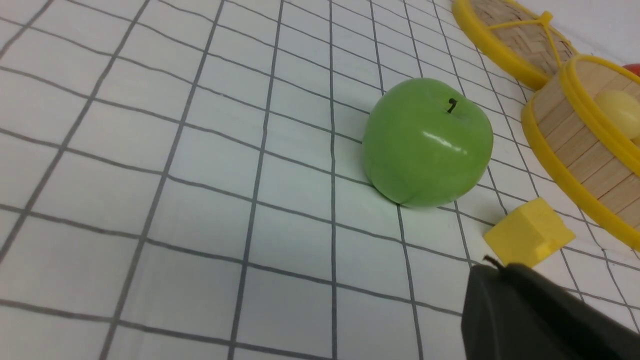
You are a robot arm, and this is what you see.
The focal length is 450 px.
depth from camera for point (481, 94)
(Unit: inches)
18.0 in

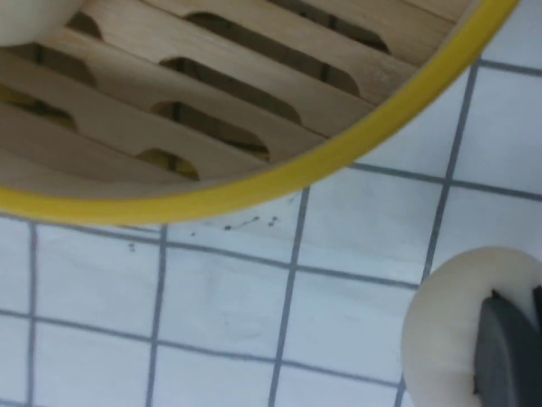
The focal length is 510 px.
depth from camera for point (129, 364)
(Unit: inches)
8.5 in

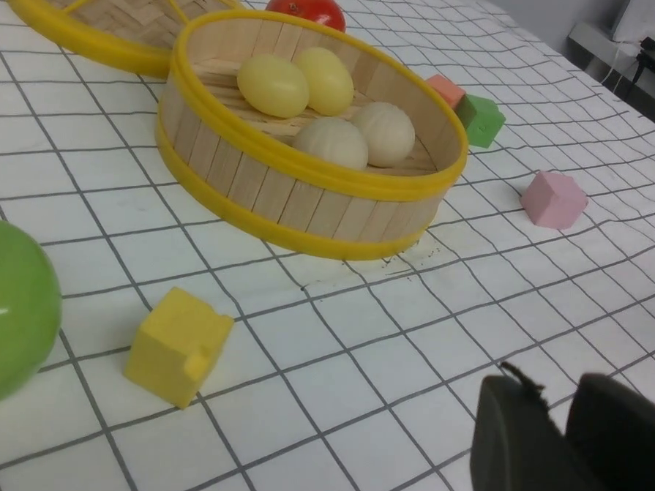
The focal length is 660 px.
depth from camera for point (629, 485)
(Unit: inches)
3.8 in

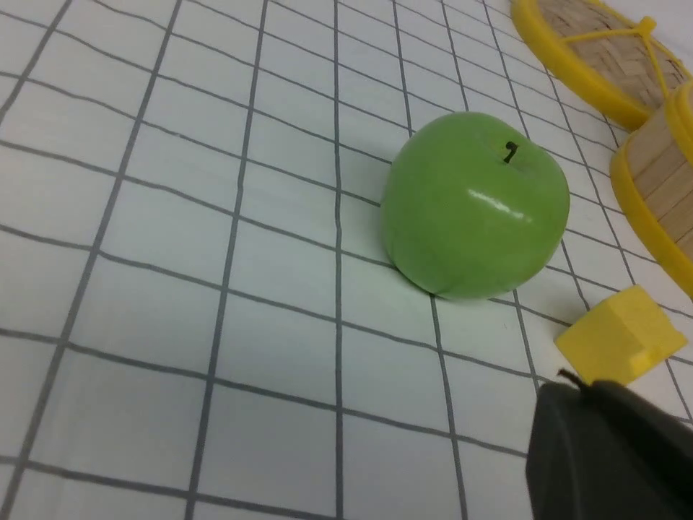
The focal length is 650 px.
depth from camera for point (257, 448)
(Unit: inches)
8.4 in

